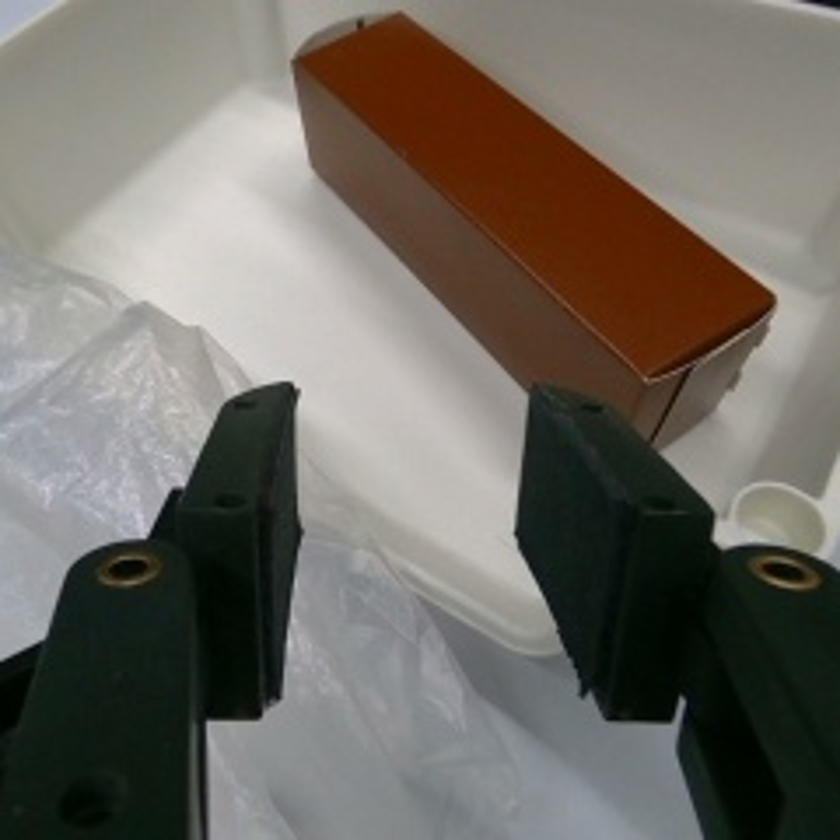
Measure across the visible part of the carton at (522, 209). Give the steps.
True size ≈ 6.7 cm
Endpoints: (448, 307), (573, 143)
Apparent size = √((573 − 448)² + (307 − 143)²) = 206 px
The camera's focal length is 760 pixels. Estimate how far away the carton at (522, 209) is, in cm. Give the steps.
Depth = focal length × true size / apparent size = 760 × 6.7 / 206 = 24.7 cm
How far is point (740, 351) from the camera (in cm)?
21.2
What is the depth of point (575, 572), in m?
0.087
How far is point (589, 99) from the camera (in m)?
0.295
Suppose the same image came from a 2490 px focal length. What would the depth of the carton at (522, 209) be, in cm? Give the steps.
Depth = focal length × true size / apparent size = 2490 × 6.7 / 206 = 81.0 cm
